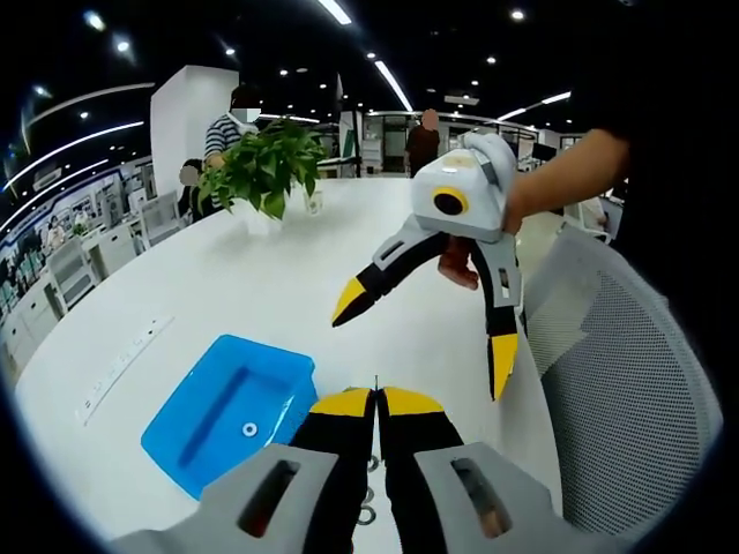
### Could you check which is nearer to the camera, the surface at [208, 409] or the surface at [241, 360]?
The surface at [208, 409]

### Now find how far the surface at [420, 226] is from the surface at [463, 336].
0.168m

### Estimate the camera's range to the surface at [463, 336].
0.302m

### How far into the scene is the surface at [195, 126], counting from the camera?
2.031m

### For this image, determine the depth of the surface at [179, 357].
0.253m

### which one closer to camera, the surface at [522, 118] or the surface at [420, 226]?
The surface at [420, 226]

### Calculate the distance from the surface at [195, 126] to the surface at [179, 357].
3.384m

